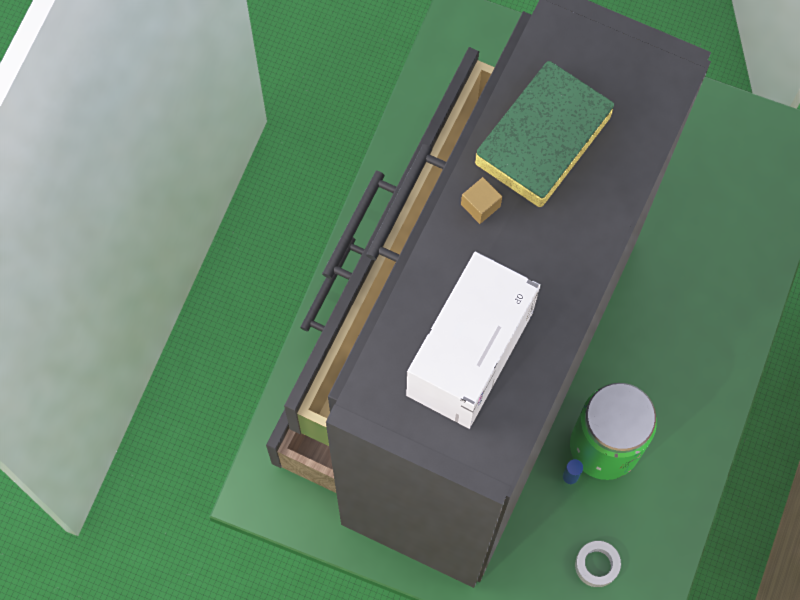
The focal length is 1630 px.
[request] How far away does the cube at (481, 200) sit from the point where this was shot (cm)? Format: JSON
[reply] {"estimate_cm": 145}
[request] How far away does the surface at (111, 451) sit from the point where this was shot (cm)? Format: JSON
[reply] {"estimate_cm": 256}
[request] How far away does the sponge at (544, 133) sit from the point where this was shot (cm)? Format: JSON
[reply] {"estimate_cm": 147}
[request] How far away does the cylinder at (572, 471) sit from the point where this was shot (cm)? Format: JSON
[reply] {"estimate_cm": 185}
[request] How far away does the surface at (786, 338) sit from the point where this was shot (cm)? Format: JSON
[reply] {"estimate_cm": 266}
